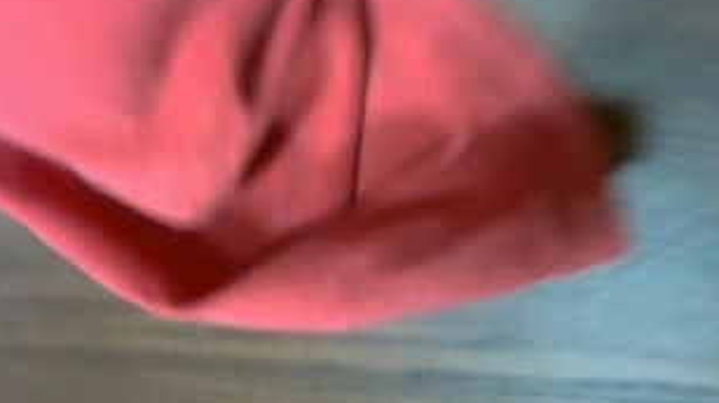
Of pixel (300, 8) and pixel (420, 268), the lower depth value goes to pixel (300, 8).
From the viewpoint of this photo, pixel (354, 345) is twenty-three centimetres away.
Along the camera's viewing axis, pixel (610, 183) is eighteen centimetres out.
